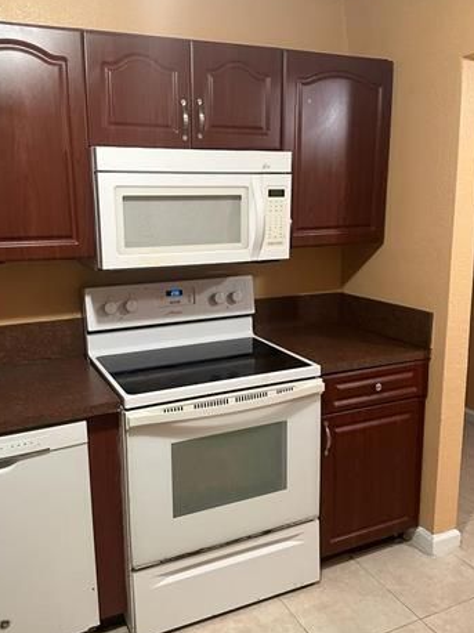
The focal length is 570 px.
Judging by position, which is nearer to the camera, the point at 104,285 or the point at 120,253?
the point at 120,253

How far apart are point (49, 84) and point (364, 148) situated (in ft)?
4.13

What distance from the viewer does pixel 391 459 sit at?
2.37m

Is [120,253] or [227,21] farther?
[227,21]

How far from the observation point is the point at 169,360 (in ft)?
7.26

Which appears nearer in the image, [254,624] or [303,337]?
[254,624]

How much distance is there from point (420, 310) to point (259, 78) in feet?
3.68

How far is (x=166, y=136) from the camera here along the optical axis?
2008 millimetres

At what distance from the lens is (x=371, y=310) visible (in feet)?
8.71

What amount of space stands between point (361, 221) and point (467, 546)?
148 centimetres

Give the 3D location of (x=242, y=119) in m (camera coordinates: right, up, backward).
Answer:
(0.02, 0.73, -2.12)

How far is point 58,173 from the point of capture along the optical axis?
189 centimetres

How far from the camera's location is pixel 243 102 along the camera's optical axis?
211 centimetres

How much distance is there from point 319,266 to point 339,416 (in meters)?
0.87

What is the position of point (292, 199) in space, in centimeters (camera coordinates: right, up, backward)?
(22, 46, -226)

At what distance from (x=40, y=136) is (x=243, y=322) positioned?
1.12 meters

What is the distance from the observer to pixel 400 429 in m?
2.36

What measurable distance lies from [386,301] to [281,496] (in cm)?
99

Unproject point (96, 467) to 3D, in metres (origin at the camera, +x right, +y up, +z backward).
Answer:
(-0.46, -0.49, -1.85)

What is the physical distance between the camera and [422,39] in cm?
222

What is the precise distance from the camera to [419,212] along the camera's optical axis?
2327mm
